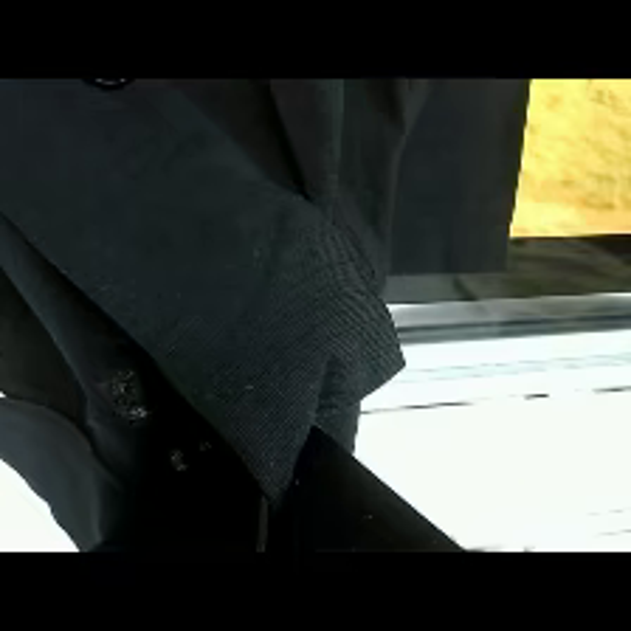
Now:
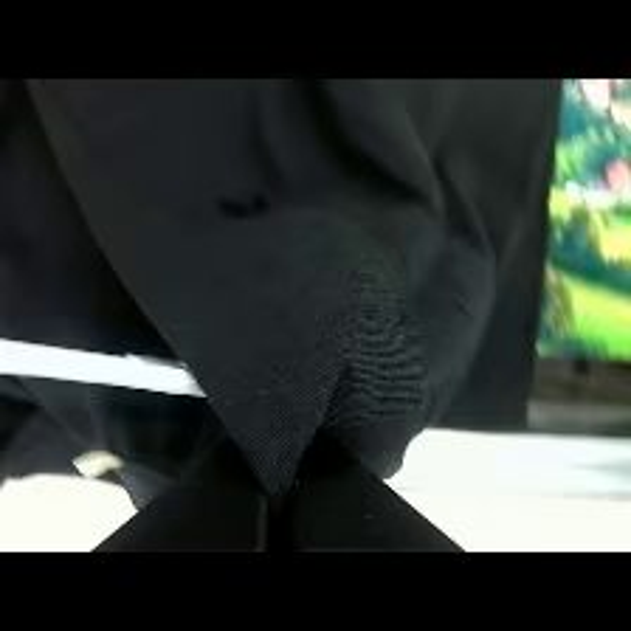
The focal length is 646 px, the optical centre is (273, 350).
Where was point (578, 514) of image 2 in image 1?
[622, 416]
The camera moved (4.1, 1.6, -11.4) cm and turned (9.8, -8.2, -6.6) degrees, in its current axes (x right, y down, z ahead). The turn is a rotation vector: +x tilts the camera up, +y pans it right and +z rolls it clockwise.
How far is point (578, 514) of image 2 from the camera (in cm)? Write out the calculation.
In image 1: (622, 416)
Lens distortion: small
Without the rotation = (622, 416) rotated by (-9.8, 8.2, 6.6) degrees = (752, 595)
Shift in x = 752 - 578 = 174 px
Pixels from centre = 752 - 273 = 479 px
Depth = (focal length · move right - pixels from centre · move ahead) / shift = (646 · 4.1 - 479 · (-11.4)) / 174 = (2648.6 - (-5460.6)) / 174 = 8109.2 / 174 = 46.6 cm
